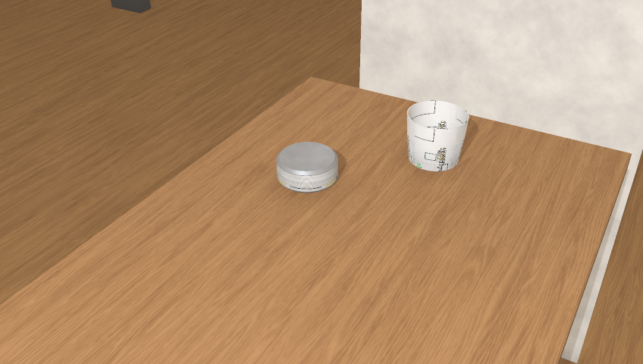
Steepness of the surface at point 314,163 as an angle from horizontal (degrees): 0
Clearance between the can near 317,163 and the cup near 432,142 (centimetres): 10.7
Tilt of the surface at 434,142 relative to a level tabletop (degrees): 85
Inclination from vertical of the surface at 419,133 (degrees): 4
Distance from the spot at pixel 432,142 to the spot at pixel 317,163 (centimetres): 16.2
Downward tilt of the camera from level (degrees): 34
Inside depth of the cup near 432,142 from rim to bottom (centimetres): 6.8
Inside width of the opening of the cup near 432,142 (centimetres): 8.3
